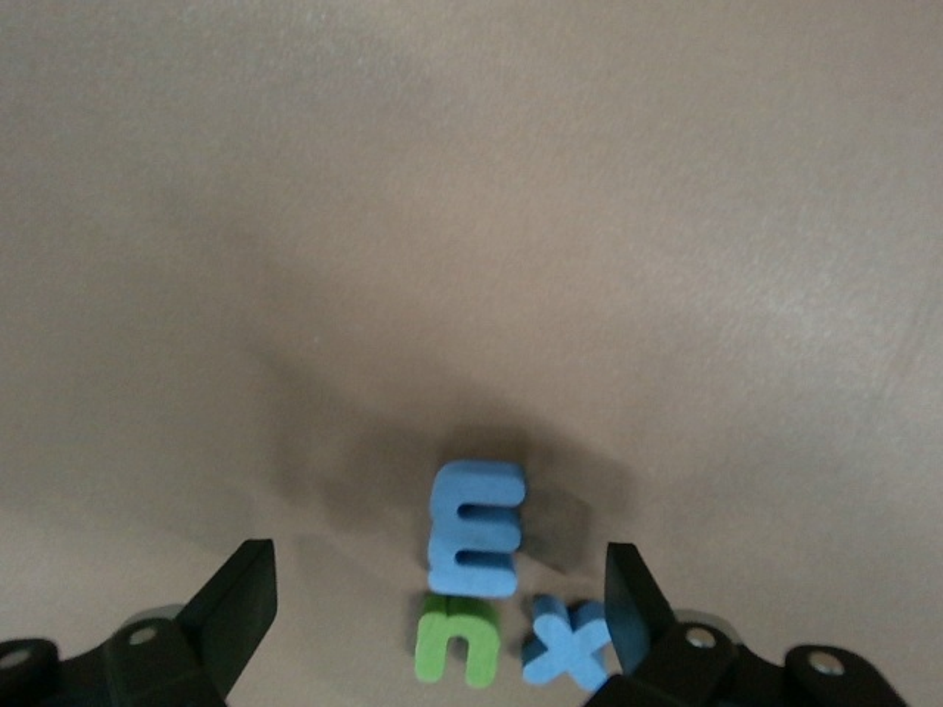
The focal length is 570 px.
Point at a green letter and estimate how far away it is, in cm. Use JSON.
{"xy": [463, 617], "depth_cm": 15.4}
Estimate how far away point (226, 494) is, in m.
0.16
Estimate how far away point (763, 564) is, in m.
0.16
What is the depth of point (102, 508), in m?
0.16
